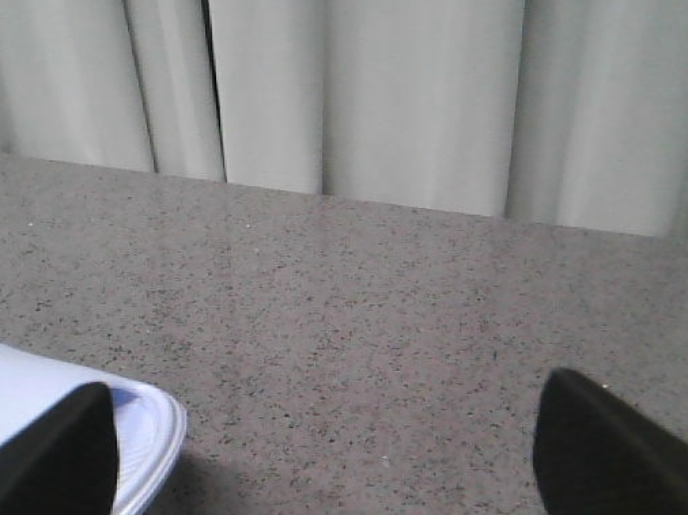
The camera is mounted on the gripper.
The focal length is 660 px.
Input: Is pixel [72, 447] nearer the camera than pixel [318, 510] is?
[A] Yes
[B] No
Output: [A] Yes
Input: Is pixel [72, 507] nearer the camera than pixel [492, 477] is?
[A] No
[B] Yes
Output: [B] Yes
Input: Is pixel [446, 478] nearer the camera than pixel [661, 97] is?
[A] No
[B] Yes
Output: [B] Yes
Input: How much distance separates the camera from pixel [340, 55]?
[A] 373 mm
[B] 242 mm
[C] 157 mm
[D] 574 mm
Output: [D] 574 mm
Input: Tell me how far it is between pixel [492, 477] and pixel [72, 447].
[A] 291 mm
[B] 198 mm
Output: [A] 291 mm
